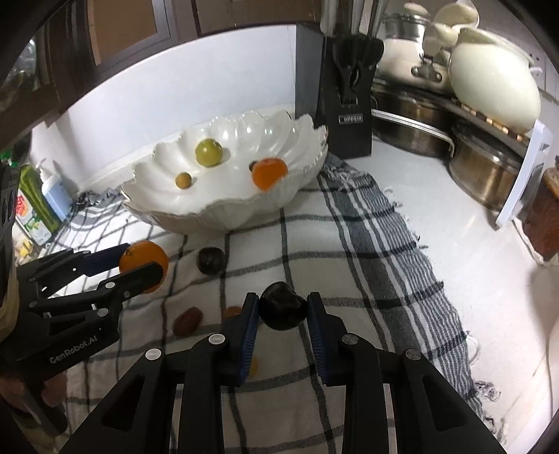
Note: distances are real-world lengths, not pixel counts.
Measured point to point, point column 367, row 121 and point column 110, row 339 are 0.386 meters apart.
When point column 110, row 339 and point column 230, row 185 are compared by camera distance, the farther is point column 230, row 185.
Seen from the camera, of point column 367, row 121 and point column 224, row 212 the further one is point column 367, row 121.
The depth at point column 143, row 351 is 0.149 meters.
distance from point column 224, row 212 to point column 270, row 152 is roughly 0.196 meters
